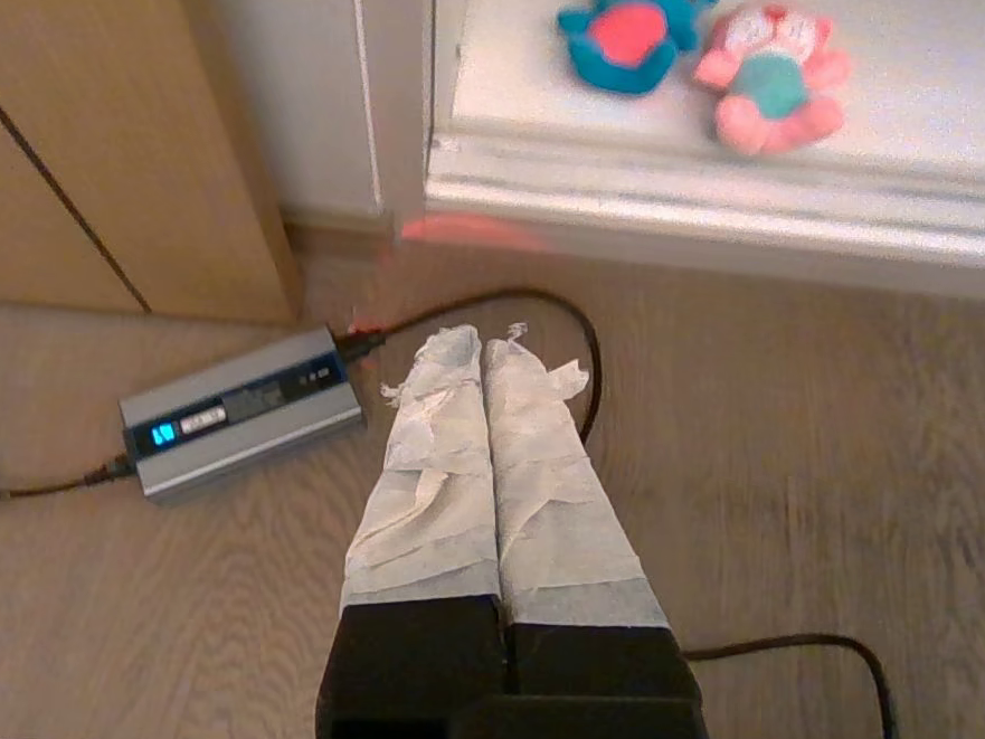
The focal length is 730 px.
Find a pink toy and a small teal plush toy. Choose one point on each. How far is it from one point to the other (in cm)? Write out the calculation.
Pink toy: pixel (768, 63), depth ≈ 70.4 cm
Small teal plush toy: pixel (630, 35), depth ≈ 72.0 cm
Gap in the image plane ≈ 13.6 cm
Depth gap = 72.0 - 70.4 = 1.6 cm
Total distance = √(gap in the image plane² + depth gap²) = √(13.6² + 1.6²) = 13.7 cm
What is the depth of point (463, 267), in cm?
79.2
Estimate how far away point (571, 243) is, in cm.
77.9
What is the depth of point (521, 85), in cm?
78.2
